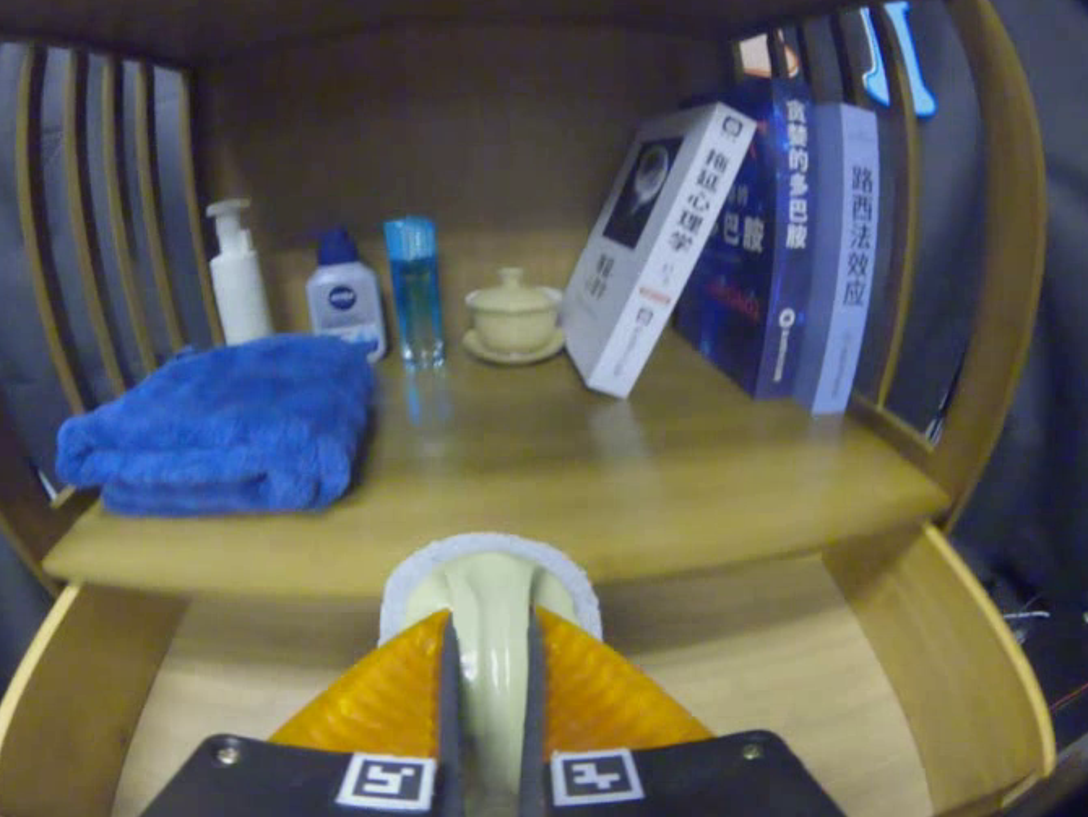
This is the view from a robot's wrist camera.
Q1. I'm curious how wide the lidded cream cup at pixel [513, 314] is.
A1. 7.0 centimetres

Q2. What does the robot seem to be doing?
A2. It seems to be using a handle to open or close the drawer under the shelf.

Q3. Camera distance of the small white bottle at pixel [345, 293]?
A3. 42.1 centimetres

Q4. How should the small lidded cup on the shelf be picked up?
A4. Lift it gently and keep it level, because the lid and saucer look loose and could slip off.

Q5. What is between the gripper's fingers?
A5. A glossy cream-coloured handle

